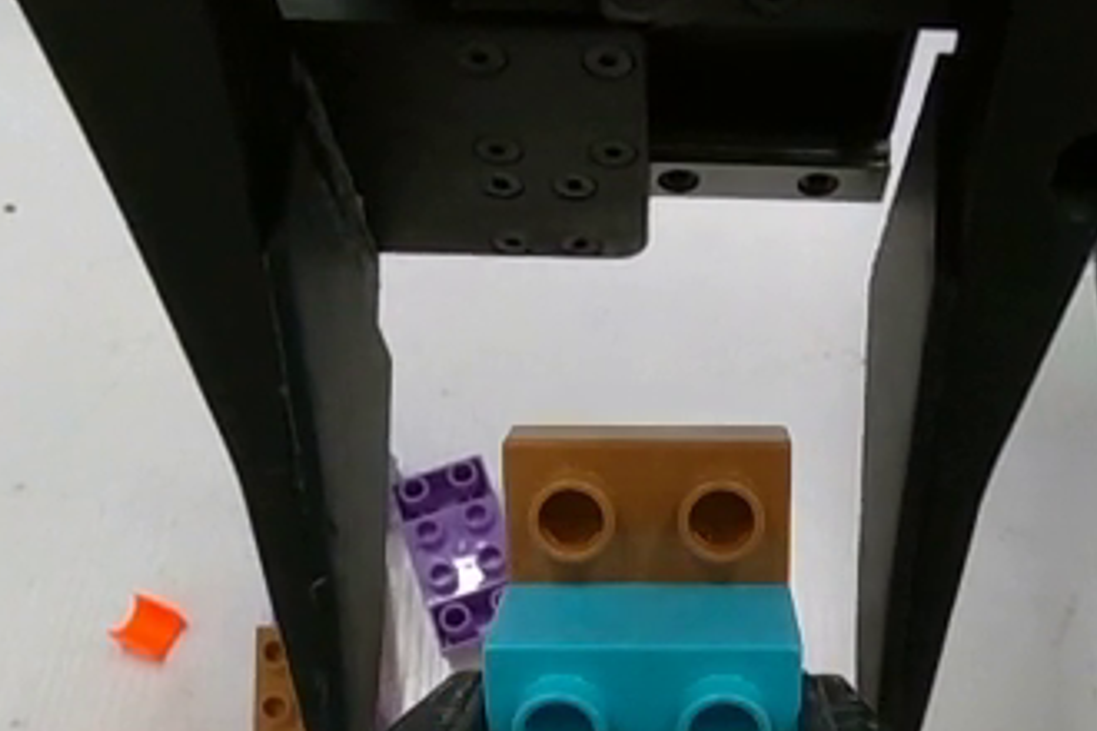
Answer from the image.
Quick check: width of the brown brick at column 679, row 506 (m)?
0.017m

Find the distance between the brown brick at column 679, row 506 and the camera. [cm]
14.4cm

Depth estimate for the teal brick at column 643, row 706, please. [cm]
13.1cm

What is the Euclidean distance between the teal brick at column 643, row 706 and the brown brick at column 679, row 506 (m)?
0.025m

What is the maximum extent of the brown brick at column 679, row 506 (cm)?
3.1cm

